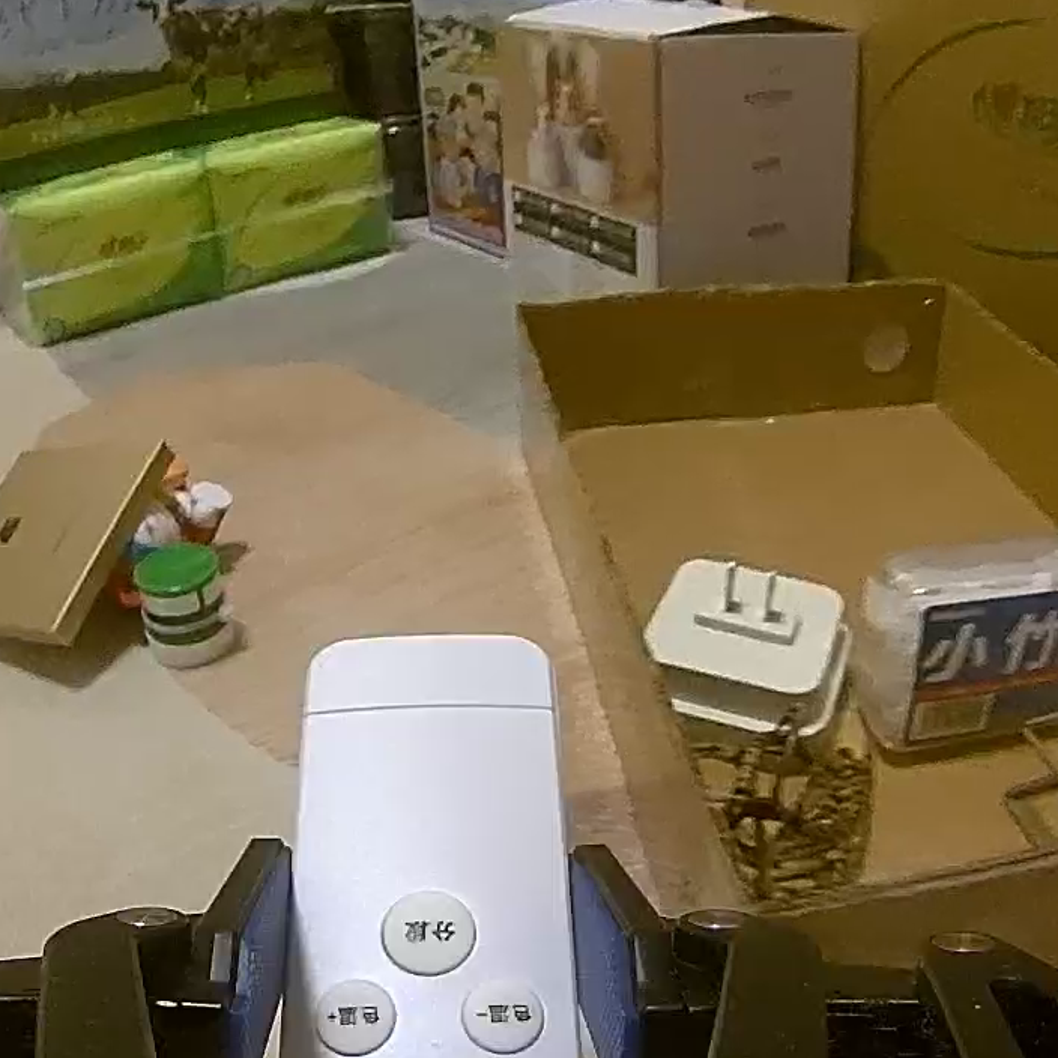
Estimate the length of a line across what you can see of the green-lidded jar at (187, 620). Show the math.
True size ≈ 4.2 cm
Edge pixels: (169, 546), (198, 664)
Size in pixels = √((198 − 169)² + (664 − 546)²) = 122 px
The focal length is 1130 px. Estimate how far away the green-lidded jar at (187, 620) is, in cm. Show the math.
Depth = focal length × true size / size in pixels = 1130 × 4.2 / 122 = 38.9 cm
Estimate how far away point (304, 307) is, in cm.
68.9
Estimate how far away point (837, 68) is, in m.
0.479
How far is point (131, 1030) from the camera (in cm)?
7.5
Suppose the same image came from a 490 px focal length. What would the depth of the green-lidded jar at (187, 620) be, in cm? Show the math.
Depth = focal length × true size / size in pixels = 490 × 4.2 / 122 = 16.9 cm
